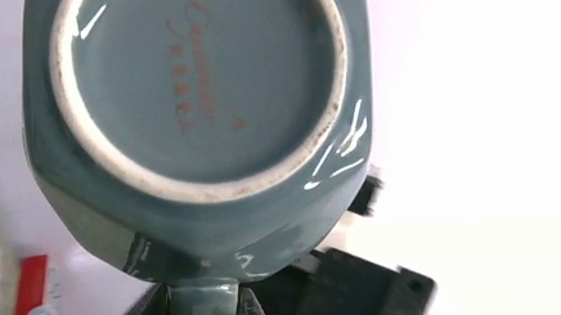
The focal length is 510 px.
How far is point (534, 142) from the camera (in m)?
0.694
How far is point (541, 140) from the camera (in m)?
0.693
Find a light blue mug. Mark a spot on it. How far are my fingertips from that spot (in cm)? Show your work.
Where the fingertips would meet: at (211, 294), depth: about 14.9 cm
Light blue mug: at (197, 52), depth: about 10.9 cm
Ahead = object depth - fingertip depth = 10.9 - 14.9 = -4.0 cm
Right of the fingertips: about -0.1 cm
Down from the fingertips: about -5.7 cm
Straight-line distance = sqrt(ahead^2 + right^2 + down^2) = sqrt((-4.0)^2 + (-0.1)^2 + (-5.7)^2) = 7.0 cm
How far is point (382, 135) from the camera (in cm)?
68.9
